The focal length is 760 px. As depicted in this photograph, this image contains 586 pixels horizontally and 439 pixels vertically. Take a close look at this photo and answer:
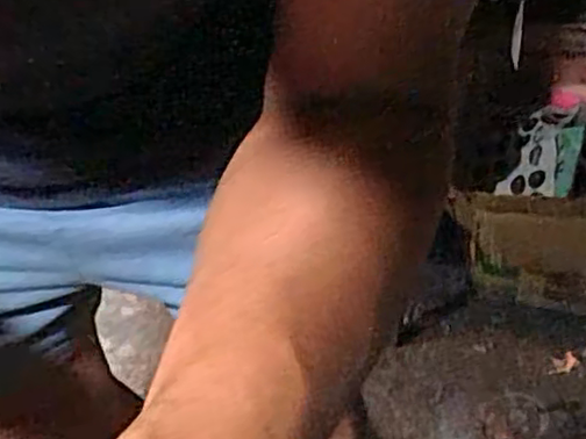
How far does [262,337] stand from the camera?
21.1 centimetres

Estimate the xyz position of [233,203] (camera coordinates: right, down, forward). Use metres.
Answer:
(-0.022, -0.006, 0.295)

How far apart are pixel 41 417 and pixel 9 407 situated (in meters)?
0.03

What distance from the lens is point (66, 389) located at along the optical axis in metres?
0.70

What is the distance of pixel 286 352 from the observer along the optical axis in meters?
0.21

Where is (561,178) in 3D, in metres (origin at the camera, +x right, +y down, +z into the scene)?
(0.422, -0.066, 1.156)

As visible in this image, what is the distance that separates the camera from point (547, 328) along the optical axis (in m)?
1.23

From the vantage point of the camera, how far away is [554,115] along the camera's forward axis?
127.0 cm

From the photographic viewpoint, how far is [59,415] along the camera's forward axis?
69.1 cm

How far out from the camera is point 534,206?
3.873 feet

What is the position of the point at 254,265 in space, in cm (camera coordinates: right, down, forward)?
(-1.2, 1.5, 24.2)

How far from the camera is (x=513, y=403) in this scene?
3.754 ft

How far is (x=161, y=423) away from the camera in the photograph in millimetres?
181
